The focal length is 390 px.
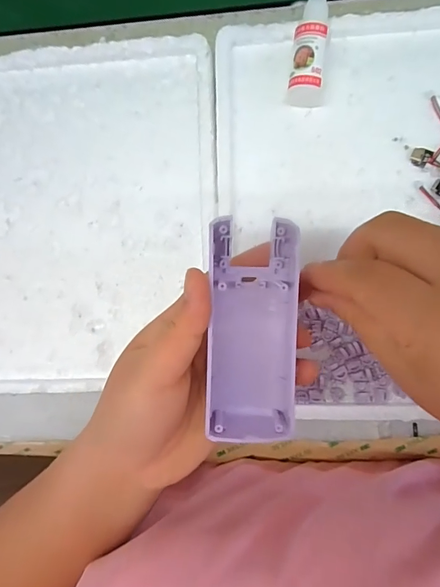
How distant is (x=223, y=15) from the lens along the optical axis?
0.987ft

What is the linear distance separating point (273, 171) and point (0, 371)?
0.837ft

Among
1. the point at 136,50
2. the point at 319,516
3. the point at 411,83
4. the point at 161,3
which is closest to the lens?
the point at 319,516

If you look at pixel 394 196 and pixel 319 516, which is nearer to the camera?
pixel 319 516

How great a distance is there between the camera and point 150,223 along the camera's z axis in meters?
0.294

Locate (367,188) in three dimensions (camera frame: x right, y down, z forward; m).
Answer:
(0.103, -0.073, 0.266)

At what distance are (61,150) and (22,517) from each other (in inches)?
9.89

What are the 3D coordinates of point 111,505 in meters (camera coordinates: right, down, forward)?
(-0.057, 0.114, 0.216)

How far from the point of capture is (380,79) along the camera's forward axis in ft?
0.863

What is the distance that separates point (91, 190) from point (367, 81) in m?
0.214

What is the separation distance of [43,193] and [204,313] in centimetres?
19.8

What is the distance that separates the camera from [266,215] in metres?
0.278

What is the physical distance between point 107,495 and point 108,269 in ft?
0.503

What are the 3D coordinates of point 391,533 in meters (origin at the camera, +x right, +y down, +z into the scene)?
(0.080, 0.111, 0.177)

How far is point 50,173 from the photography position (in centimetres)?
30.6

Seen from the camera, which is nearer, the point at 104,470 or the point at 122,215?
the point at 104,470

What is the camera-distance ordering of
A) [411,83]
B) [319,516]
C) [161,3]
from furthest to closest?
[161,3] → [411,83] → [319,516]

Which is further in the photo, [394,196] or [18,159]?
[18,159]

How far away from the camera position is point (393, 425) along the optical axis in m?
0.276

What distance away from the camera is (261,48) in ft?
0.903

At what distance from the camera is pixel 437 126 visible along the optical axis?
255 millimetres

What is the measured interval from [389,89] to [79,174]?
9.12 inches

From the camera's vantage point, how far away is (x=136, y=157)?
0.292 meters
